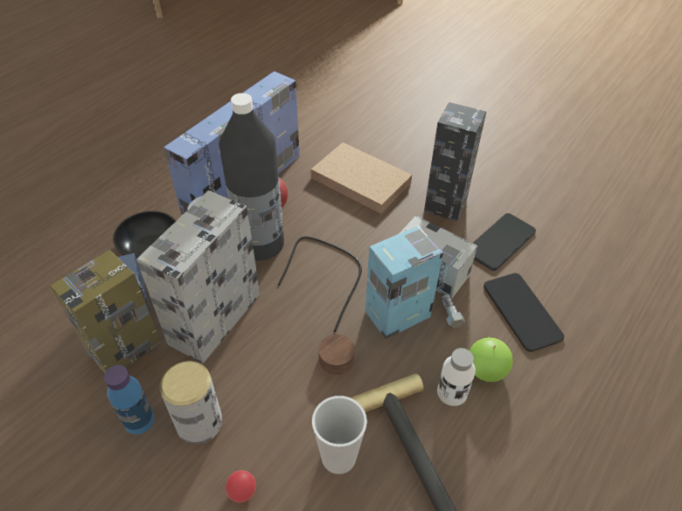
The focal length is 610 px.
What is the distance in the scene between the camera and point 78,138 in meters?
1.33

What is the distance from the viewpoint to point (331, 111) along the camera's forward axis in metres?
1.41

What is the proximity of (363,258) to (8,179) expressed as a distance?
2.438ft

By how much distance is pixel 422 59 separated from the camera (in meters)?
1.55

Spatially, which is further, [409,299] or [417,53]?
[417,53]

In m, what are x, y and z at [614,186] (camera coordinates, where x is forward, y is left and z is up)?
(1.243, -0.556, 0.140)

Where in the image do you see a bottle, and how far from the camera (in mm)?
(456, 377), 862 mm

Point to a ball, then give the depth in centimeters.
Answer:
(240, 486), 79.4 centimeters

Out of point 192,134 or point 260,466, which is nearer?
point 260,466

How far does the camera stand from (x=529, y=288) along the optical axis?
105.4 cm

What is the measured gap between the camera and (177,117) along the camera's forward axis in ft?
4.54

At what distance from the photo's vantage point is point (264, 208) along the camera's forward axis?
3.319 ft

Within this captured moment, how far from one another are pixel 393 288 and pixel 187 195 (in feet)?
1.38

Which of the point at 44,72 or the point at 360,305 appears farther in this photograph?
the point at 44,72

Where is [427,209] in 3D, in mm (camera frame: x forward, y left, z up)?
(1181, -166, 89)

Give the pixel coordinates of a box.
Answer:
(401, 280)

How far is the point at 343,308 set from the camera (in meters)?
1.03

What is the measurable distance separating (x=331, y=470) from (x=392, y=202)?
553mm

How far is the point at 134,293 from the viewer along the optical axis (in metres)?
0.87

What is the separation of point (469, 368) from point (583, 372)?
0.738 feet
